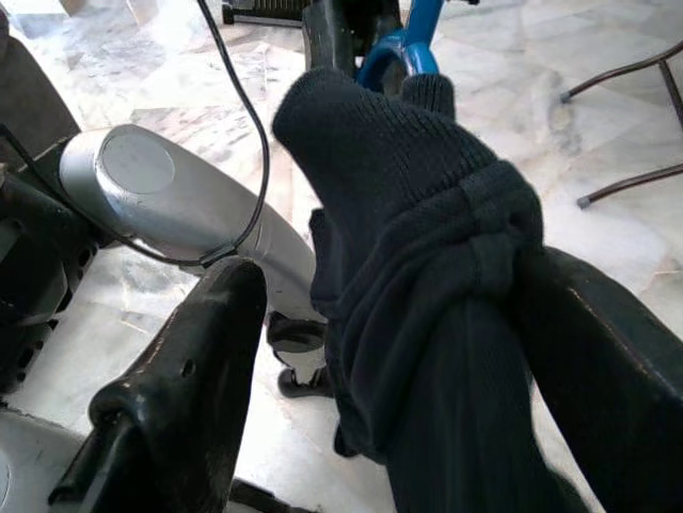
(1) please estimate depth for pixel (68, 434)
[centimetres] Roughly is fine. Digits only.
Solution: 27
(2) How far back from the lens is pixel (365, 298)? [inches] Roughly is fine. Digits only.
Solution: 4
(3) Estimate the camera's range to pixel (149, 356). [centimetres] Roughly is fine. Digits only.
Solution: 6
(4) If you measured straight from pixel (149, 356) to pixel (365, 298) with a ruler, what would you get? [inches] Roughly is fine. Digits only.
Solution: 2
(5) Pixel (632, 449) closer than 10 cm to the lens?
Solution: Yes
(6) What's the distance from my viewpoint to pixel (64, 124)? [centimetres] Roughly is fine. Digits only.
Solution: 102
